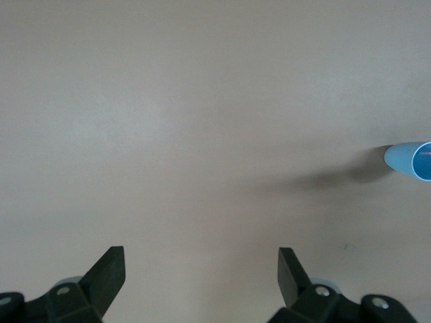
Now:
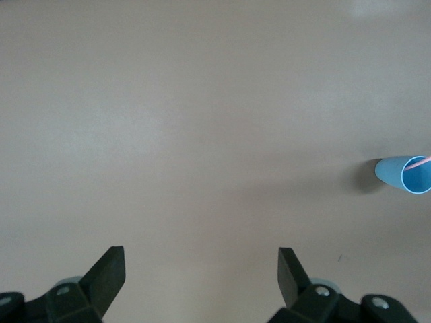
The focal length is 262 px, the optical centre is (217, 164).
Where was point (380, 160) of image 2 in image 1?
[390, 146]
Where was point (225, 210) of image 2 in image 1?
[229, 198]
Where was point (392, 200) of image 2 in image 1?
[401, 188]
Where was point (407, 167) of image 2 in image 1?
[418, 154]
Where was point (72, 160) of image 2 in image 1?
[75, 148]
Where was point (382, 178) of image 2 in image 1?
[391, 165]
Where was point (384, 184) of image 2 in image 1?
[393, 172]
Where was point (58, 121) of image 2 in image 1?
[61, 109]
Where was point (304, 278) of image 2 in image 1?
on the gripper
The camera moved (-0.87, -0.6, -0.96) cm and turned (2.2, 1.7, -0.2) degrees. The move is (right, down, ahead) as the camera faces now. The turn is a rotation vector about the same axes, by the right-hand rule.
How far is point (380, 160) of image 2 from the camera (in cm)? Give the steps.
Match in image 1: (390, 146)
Lens distortion: small
Without the rotation = (390, 146) rotated by (-2.2, -1.7, 0.2) degrees = (379, 157)
Parallax in y = 157 - 160 = -3 px, too small to triangulate
Estimated depth: about 63.1 cm
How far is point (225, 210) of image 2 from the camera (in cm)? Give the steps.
Match in image 1: (229, 198)
Lens distortion: small
Without the rotation = (229, 198) rotated by (-2.2, -1.7, 0.2) degrees = (221, 208)
Parallax in x = 221 - 225 = -4 px, too small to triangulate
Estimated depth: about 62.6 cm
